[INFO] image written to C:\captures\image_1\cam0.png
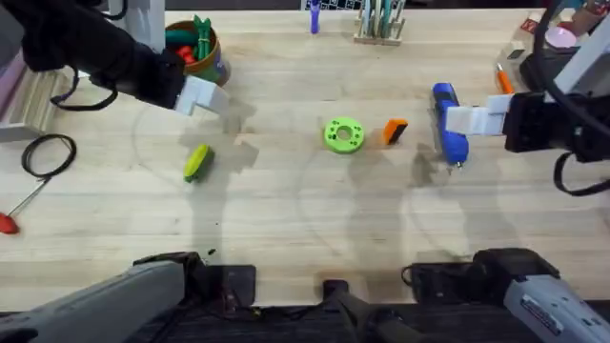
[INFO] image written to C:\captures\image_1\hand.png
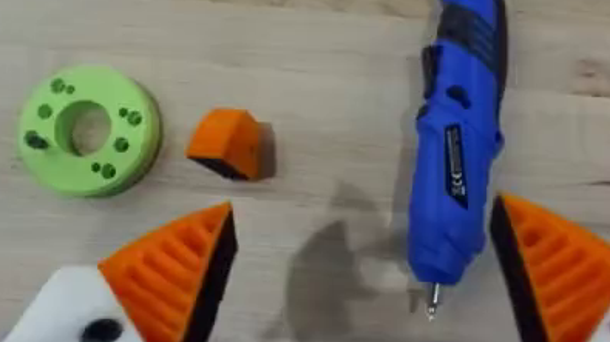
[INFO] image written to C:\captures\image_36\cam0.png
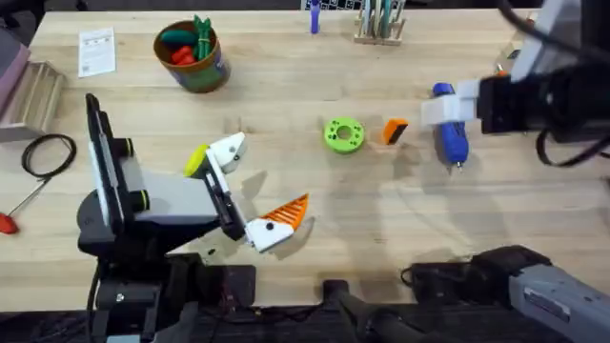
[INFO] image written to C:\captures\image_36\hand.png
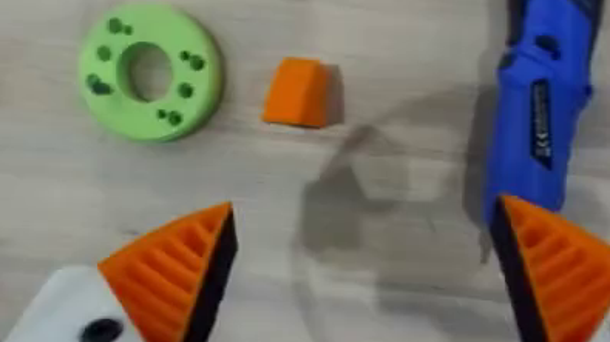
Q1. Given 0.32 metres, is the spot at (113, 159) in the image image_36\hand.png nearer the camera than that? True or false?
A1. False

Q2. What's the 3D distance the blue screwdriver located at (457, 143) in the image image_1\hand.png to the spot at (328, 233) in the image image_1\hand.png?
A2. 0.106 metres

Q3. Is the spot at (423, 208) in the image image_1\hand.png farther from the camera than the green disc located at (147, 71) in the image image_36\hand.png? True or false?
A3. False

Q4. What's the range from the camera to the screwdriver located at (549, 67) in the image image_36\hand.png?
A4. 0.308 metres

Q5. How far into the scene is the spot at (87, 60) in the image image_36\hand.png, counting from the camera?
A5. 0.374 metres

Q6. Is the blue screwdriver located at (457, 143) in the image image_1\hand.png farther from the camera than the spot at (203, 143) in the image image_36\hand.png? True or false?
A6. False

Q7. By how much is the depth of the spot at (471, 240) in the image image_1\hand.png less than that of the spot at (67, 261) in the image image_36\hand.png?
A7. 0.079 metres

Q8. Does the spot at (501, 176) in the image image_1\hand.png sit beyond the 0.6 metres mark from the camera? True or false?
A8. False

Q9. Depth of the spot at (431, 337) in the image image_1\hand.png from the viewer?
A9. 0.361 metres

